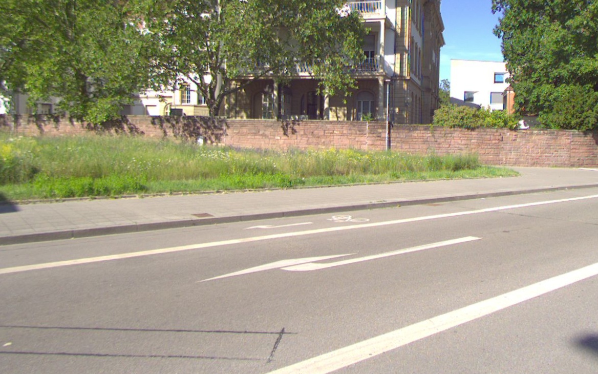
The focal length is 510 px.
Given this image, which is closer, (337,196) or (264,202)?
(264,202)

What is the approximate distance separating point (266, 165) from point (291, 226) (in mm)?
6849

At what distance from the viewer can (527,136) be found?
97.2 feet

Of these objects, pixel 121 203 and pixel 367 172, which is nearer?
pixel 121 203

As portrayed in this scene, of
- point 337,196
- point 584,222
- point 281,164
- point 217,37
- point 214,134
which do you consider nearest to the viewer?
point 584,222

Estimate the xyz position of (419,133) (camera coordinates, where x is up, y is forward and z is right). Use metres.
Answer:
(2.99, 29.39, 7.10)

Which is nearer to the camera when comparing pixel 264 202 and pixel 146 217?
pixel 146 217

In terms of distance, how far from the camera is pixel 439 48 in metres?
63.4

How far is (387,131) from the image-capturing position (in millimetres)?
29383

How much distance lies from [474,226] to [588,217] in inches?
119

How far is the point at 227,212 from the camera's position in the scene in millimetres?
10279

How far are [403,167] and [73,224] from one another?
1308 centimetres

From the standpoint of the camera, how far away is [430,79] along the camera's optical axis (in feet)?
169

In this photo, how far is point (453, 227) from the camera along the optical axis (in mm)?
9293

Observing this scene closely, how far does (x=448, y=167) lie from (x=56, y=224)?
16053 mm

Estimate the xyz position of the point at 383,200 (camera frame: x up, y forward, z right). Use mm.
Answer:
(-312, 12476, 2085)

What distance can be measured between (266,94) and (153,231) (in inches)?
1377

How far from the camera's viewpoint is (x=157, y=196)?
11837mm

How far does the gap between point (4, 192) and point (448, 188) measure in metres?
11.4

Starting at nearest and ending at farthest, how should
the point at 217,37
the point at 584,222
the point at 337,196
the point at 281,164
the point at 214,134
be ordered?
1. the point at 584,222
2. the point at 337,196
3. the point at 281,164
4. the point at 217,37
5. the point at 214,134

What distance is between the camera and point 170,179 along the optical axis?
44.6 feet

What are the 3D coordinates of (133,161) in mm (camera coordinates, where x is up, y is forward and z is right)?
(668, 13803, -4345)

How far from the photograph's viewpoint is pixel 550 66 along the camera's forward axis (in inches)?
1283
